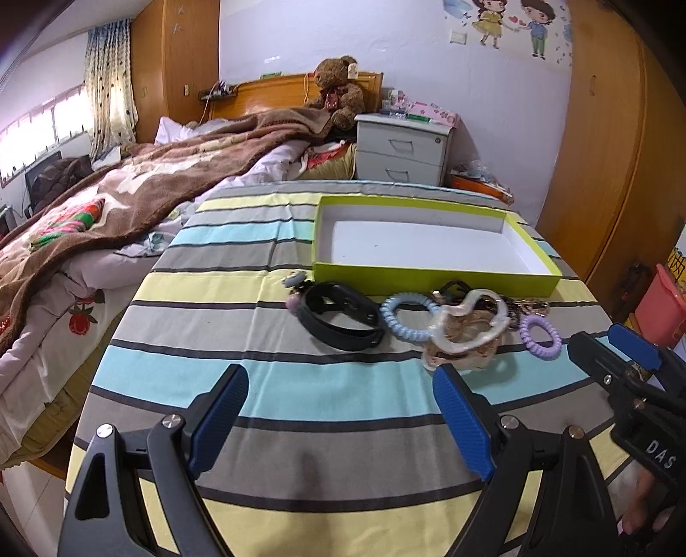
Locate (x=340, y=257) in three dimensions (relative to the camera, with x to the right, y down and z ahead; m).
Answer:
(0.001, -0.039, 0.273)

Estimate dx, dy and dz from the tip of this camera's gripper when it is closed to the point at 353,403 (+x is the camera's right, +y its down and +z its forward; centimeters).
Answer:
(0.9, 3.6, 3.0)

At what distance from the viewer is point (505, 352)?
19.0 centimetres

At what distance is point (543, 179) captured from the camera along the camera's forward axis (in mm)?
1051

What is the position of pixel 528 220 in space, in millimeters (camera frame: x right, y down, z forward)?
(1129, -445, 1234)

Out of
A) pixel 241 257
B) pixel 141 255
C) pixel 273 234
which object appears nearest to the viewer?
pixel 241 257

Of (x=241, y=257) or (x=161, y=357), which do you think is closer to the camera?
(x=161, y=357)

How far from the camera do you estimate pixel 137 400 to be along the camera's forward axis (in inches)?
5.62

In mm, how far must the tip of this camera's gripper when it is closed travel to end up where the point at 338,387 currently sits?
47

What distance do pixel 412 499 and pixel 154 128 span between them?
2.595 meters

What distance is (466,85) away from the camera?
0.958m

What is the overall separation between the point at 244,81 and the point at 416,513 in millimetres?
2343

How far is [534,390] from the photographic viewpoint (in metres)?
0.160

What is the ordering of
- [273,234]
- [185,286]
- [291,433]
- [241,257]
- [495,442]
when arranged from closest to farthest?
[495,442] → [291,433] → [185,286] → [241,257] → [273,234]

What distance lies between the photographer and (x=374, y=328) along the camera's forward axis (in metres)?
0.186

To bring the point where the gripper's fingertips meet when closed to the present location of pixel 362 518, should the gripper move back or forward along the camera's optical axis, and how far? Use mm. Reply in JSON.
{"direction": "back", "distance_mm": 26}

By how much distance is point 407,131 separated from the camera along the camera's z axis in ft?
2.961

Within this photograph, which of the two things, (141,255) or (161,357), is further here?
(141,255)

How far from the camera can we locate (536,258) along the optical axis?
0.269m

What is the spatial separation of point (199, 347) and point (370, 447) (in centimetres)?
14.7

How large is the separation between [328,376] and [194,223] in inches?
12.21

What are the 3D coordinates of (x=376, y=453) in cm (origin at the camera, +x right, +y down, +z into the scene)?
(2.2, 9.4, 13.5)

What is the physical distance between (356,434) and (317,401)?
0.110 ft

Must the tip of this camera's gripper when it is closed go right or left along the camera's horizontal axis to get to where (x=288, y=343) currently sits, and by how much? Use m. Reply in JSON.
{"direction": "left", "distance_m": 0.038}

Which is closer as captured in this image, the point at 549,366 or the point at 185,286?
the point at 549,366

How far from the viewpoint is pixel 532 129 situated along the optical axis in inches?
36.35

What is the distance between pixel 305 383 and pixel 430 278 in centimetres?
13.6
